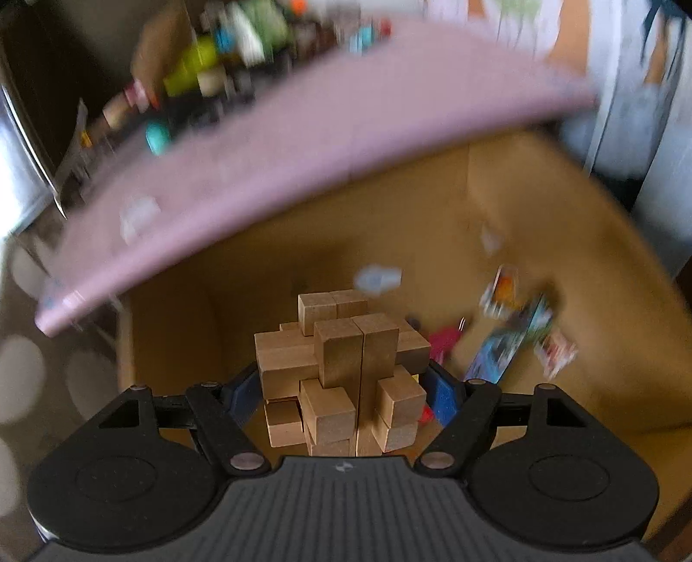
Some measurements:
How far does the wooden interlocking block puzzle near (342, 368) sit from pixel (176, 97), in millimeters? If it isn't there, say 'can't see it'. 252 mm
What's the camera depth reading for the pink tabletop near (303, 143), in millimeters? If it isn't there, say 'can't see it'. 169 mm
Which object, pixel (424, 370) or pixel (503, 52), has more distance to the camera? pixel (503, 52)
